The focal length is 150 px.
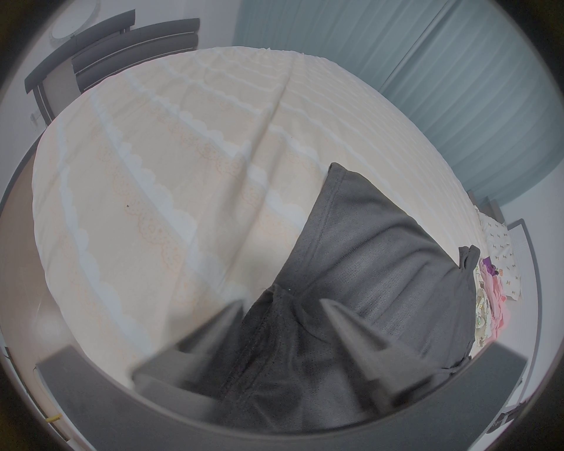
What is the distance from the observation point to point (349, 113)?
26.8cm

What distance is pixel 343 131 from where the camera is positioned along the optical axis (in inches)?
8.49

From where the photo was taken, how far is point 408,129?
1.564ft

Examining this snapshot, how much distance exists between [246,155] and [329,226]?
0.323 ft

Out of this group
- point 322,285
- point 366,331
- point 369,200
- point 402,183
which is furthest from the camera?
point 402,183

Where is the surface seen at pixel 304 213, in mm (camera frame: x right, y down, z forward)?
(20, -10, 131)

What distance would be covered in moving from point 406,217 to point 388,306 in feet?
0.381

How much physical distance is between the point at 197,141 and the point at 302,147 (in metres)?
0.113

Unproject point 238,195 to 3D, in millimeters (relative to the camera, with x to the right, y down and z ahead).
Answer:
(-33, -23, 114)

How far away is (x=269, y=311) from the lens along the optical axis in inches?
3.71

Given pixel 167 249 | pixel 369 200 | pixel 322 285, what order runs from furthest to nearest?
pixel 369 200
pixel 322 285
pixel 167 249

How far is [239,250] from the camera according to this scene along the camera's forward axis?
0.103m

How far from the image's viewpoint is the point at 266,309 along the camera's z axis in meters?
0.097

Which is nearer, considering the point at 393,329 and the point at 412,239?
the point at 393,329

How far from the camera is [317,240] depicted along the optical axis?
121 mm

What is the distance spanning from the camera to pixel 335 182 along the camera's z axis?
0.487ft

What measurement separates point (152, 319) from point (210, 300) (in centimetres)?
4.3

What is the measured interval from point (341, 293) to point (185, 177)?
15.6 centimetres

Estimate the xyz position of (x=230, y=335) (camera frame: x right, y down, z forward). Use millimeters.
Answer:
(-28, 60, 71)

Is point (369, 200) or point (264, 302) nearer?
point (264, 302)

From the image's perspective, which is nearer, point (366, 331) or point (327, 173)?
point (366, 331)

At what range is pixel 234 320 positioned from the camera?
79mm

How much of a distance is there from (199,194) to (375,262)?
16.6 cm
